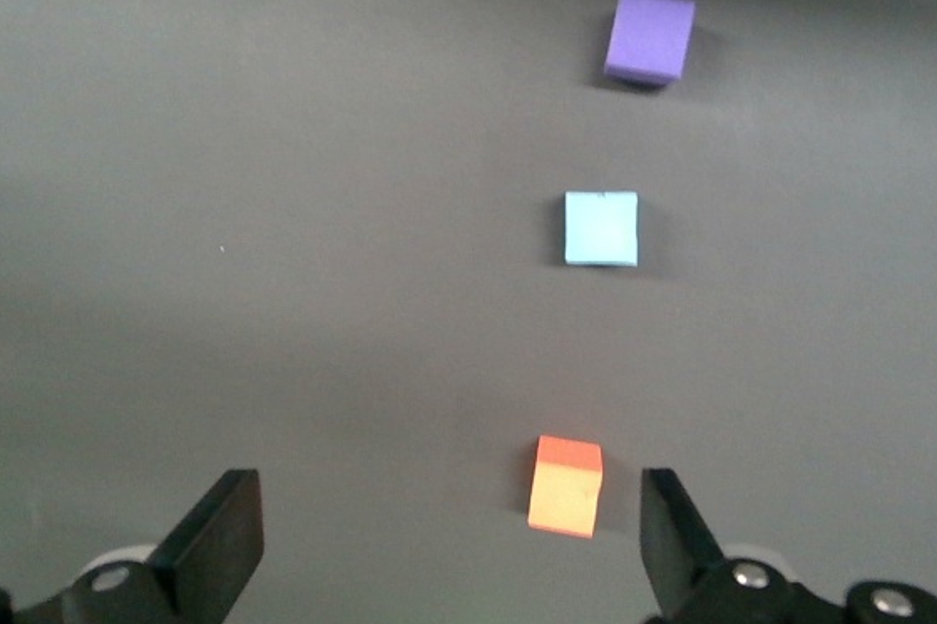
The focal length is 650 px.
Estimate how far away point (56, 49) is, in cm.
66.5
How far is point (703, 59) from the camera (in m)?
0.587
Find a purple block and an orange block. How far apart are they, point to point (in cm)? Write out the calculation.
Purple block: at (653, 25), depth ≈ 53.6 cm
Orange block: at (568, 479), depth ≈ 58.8 cm
Difference across the image ≈ 39.9 cm
Depth difference = 58.8 − 53.6 = 5.2 cm
Total distance = √(difference across the image² + depth difference²) = √(39.9² + 5.2²) = 40.2 cm
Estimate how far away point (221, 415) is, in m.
0.690
